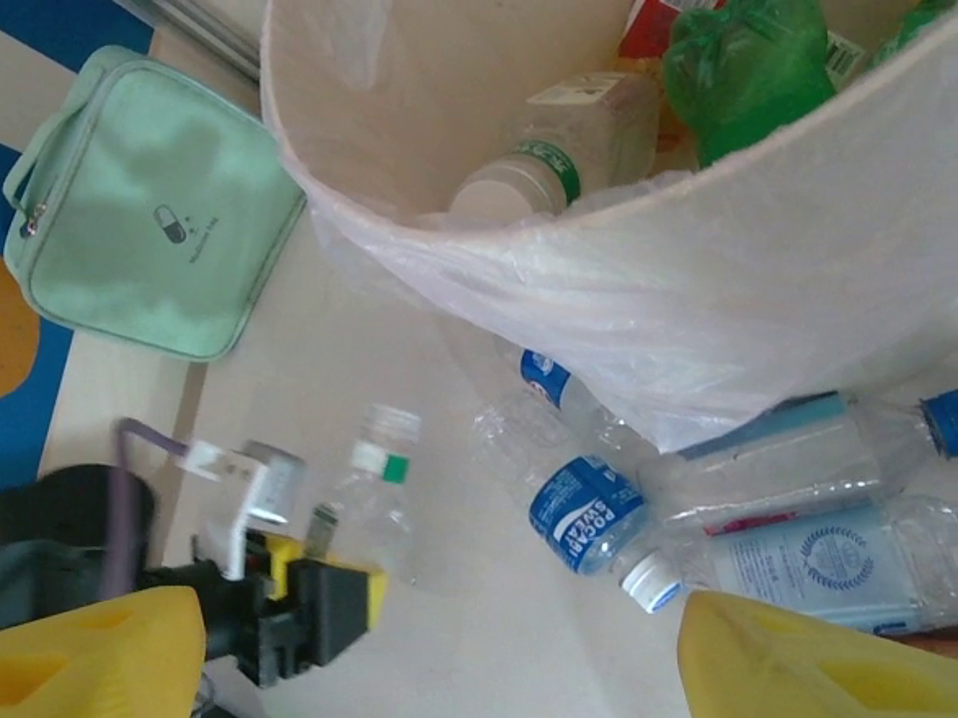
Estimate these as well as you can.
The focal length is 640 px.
To drag the white cap at (x=651, y=583) away from the centre of the photo, which way should it be pulled, right or left?
right
Left or right: which direction should I push the white cap at (x=651, y=583) to close its gap with the photo's centre line?
left
